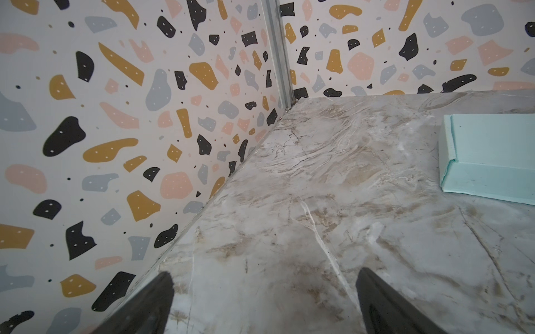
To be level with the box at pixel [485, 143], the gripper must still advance 15 centimetres.
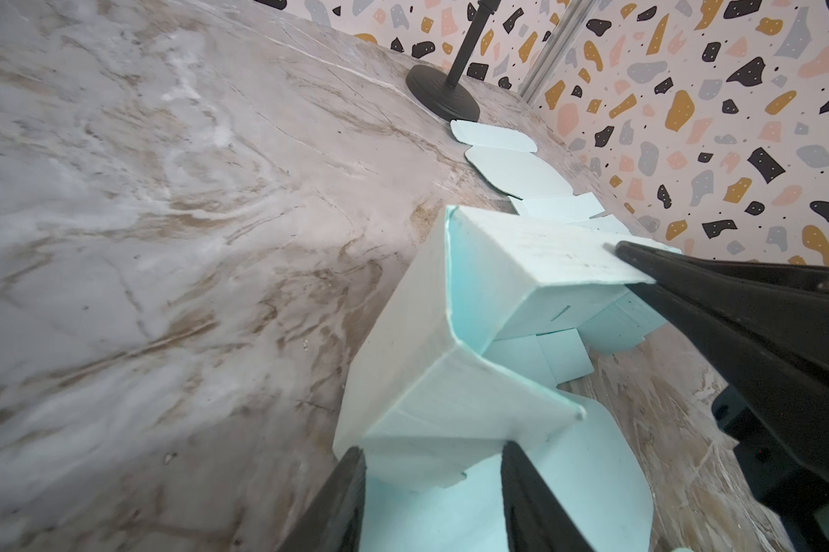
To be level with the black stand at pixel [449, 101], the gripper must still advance 42 centimetres.
